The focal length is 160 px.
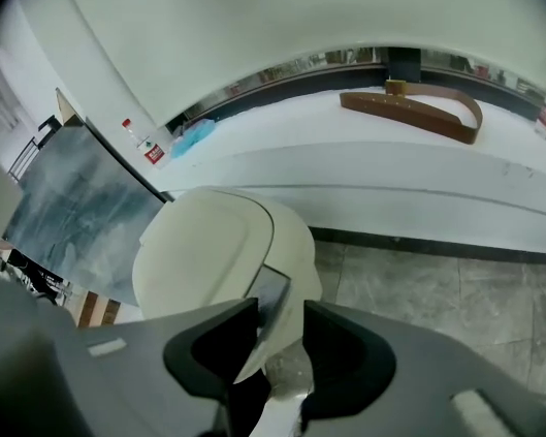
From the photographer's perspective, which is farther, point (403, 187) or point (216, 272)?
point (403, 187)

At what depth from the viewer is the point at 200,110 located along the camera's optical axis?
0.579 m

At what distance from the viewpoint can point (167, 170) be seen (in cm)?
49.5

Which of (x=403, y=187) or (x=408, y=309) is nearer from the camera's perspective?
(x=403, y=187)

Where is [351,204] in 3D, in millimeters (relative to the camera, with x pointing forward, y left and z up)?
(323, -175, 33)

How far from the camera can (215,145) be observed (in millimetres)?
407

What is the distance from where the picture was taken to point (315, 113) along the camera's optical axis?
0.977ft

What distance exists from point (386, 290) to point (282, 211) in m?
0.443

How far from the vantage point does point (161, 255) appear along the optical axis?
186mm

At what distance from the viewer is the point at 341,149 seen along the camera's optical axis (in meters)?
0.222

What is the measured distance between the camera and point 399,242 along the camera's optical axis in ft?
1.341

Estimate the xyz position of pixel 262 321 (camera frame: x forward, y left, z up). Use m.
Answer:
(0.114, 0.009, -0.086)

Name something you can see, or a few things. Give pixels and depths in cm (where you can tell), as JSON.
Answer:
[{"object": "lid", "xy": [206, 253], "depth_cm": 15.7}, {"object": "long white ledge", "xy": [382, 160], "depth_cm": 20.7}, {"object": "brown strap", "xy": [413, 108]}]

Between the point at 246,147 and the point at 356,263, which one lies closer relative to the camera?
the point at 246,147

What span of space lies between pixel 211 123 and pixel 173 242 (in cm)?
52.1

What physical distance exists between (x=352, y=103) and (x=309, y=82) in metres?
0.219

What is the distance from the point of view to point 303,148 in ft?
0.807

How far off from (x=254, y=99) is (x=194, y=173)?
327 mm
